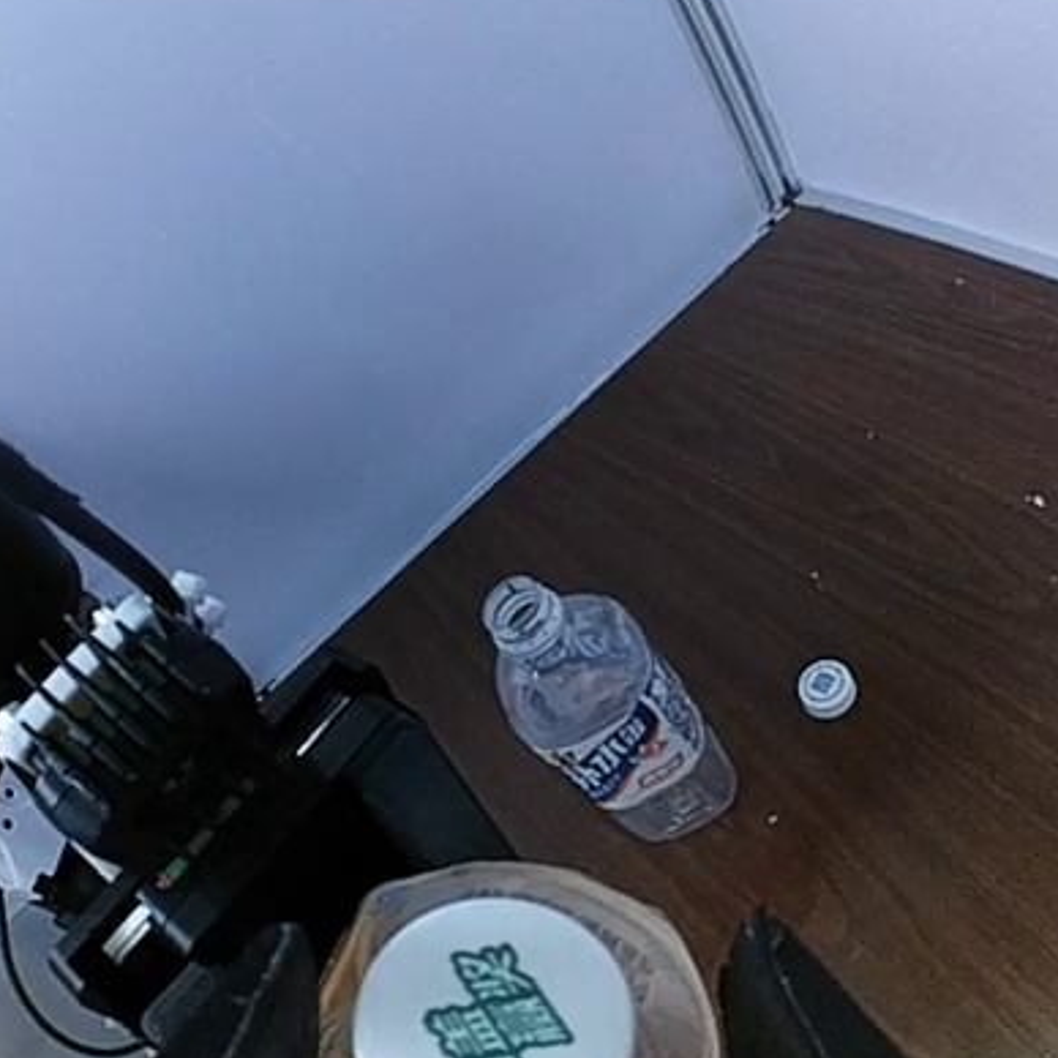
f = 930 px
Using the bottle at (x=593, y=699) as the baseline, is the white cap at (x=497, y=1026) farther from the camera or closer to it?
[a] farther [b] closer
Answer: [b]
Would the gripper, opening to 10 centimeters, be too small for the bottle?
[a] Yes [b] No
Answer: [b]
